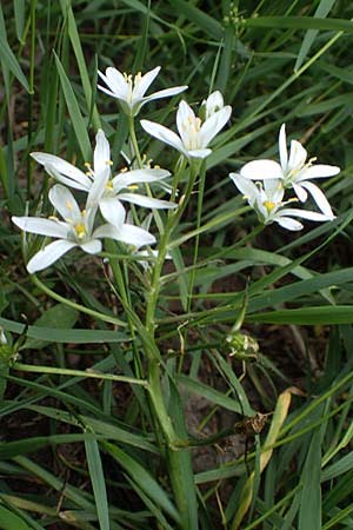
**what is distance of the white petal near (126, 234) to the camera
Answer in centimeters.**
Roughly 35.9 centimeters.

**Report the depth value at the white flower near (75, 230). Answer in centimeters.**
Roughly 37.2 centimeters.

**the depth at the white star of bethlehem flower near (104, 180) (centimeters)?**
Roughly 36.9 centimeters.

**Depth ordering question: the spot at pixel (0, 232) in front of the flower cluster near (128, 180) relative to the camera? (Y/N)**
N.

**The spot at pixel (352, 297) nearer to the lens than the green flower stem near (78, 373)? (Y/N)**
N.

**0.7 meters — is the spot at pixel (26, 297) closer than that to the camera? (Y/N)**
Y.

